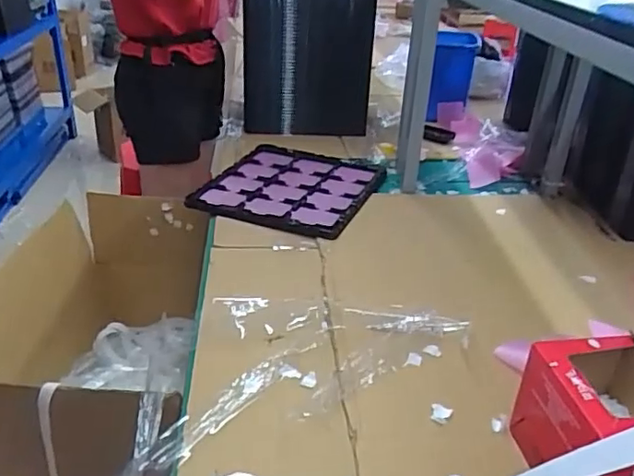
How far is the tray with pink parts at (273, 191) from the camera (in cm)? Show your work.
Opposite edges: (185, 205), (385, 168)
Actual size ≈ 44.1 cm
Size in pixels = √((385 - 185)² + (205 - 168)²) = 203 px
Focal length ≈ 580 px
Distance from the camera = focal length · actual size / size in pixels = 580 · 44.1 / 203 = 126.0 cm
